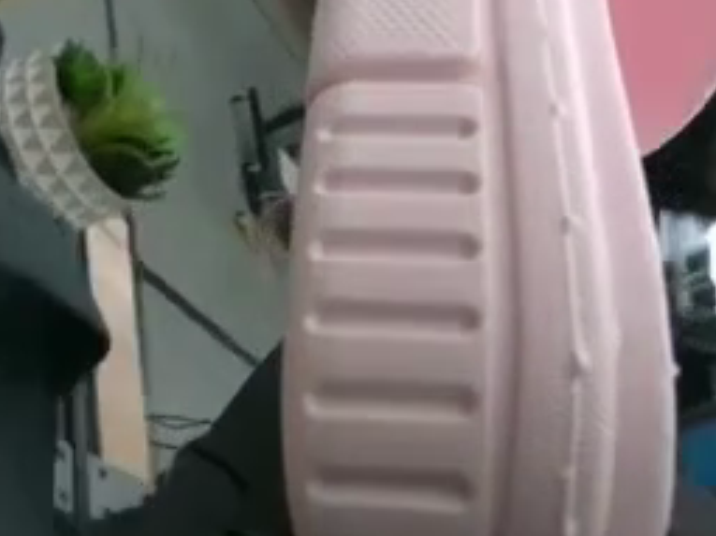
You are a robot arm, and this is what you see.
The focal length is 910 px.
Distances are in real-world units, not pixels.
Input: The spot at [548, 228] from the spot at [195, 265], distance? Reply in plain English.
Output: 3.40 m or so.
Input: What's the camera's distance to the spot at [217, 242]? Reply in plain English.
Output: It's about 3.73 m away.
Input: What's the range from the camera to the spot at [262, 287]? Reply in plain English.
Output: It's roughly 4.08 m from the lens.
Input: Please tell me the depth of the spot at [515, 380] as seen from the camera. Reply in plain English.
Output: The camera is 0.06 m from the spot at [515, 380].
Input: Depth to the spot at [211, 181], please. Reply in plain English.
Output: 3.97 m.
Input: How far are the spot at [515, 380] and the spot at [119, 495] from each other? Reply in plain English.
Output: approx 0.68 m
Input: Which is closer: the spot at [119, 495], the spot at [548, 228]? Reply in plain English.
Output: The spot at [548, 228] is the nearer one.
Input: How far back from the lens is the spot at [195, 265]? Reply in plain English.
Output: About 3.41 m.
